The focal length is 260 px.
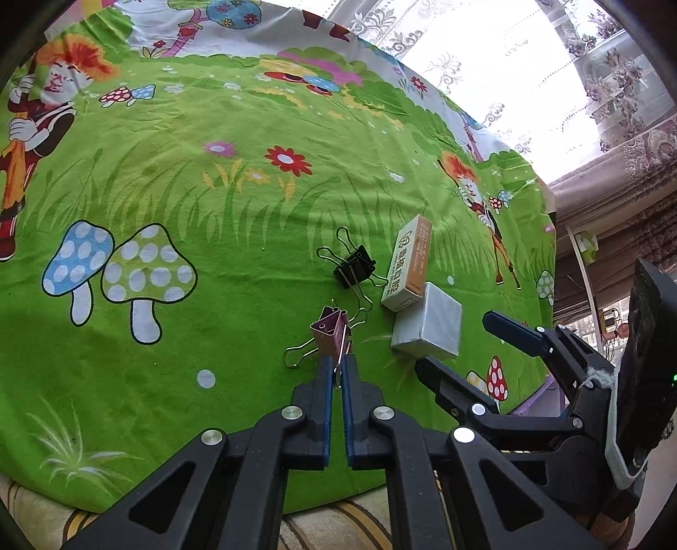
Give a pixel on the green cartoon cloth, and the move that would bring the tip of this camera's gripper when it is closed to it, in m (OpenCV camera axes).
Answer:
(211, 211), offset (-0.077, -0.086, 0.017)

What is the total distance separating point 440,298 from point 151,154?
234 mm

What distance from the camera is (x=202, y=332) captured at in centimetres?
12.4

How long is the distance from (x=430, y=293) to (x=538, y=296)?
1.179 feet

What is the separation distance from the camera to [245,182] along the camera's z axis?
6.54 inches

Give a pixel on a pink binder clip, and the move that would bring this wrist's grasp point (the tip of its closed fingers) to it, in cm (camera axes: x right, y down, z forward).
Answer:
(331, 334), offset (-0.1, -1.3, 0.4)

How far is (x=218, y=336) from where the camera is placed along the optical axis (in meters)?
0.128

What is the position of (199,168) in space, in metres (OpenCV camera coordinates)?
(-0.094, -0.087, 0.151)

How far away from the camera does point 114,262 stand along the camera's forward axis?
0.107m

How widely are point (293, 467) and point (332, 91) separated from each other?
15.52 inches

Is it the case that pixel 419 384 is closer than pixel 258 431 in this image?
No

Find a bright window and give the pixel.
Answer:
(528, 63)

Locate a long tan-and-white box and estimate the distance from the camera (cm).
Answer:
(405, 262), 18.1 cm

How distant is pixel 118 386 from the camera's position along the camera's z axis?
0.091 m

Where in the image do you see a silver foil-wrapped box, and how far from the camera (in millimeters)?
[427, 328], 160 millimeters

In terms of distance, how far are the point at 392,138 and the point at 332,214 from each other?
0.631 feet

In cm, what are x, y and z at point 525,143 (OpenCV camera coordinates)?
(64.0, -49.8, 58.7)

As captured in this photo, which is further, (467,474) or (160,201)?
(160,201)

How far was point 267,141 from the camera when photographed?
19.0 cm

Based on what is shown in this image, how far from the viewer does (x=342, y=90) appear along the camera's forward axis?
0.295 metres

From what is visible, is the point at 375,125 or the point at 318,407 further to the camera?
the point at 375,125

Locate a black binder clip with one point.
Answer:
(354, 266)

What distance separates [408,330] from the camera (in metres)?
0.170
